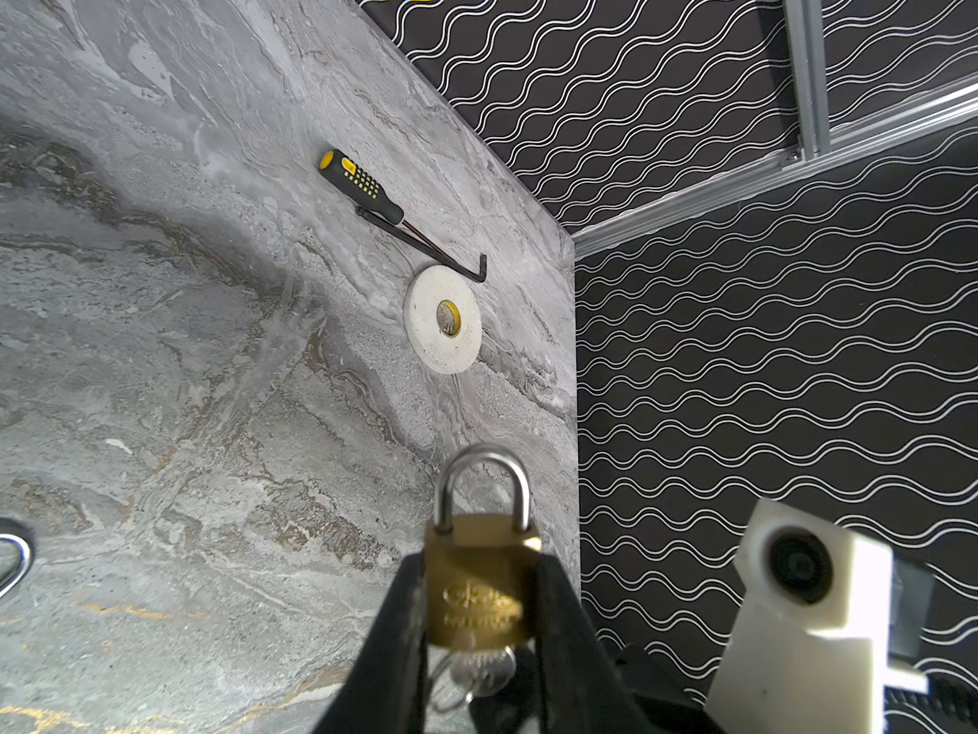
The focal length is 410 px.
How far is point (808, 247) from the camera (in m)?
0.602
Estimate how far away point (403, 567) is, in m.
0.083
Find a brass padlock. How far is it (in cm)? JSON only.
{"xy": [480, 548], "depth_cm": 8.3}
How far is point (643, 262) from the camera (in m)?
0.779
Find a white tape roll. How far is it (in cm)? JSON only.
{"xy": [443, 319], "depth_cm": 47.8}
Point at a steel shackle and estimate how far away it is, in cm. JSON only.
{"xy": [484, 452], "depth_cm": 8.6}
